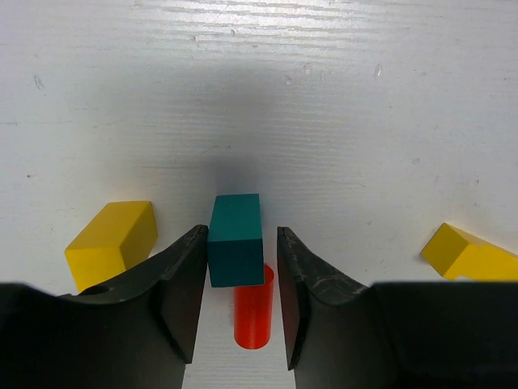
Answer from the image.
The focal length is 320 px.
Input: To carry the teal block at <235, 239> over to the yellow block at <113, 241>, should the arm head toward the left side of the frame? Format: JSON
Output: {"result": "yes"}
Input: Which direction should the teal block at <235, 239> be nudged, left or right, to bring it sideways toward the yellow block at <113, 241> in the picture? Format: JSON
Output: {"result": "left"}
